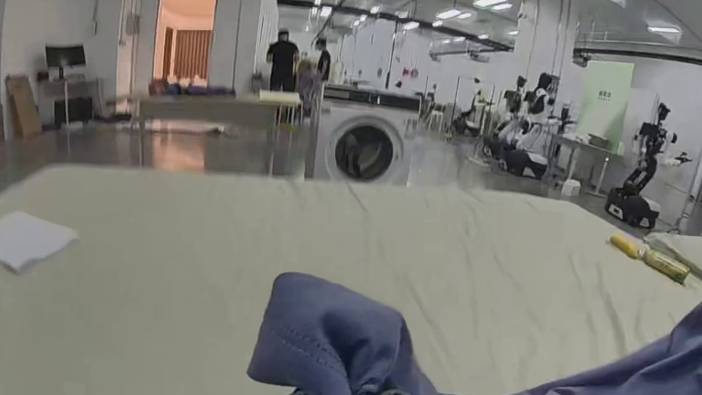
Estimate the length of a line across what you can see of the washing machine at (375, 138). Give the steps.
Real size ≈ 59.4 cm
Endpoints: (315, 128), (412, 145)
Size in the image = sqrt((412 - 315)^2 + (145 - 128)^2) = 98 px
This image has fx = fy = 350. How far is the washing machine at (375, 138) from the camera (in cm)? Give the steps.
Depth = focal length * real size / size in the image = 350 * 59.4 / 98 = 212.1 cm
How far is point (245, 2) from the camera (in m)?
5.59
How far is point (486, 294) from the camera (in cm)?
58.6
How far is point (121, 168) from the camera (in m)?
0.94
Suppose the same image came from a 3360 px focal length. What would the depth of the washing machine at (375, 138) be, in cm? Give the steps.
Depth = focal length * real size / size in the image = 3360 * 59.4 / 98 = 2036.6 cm
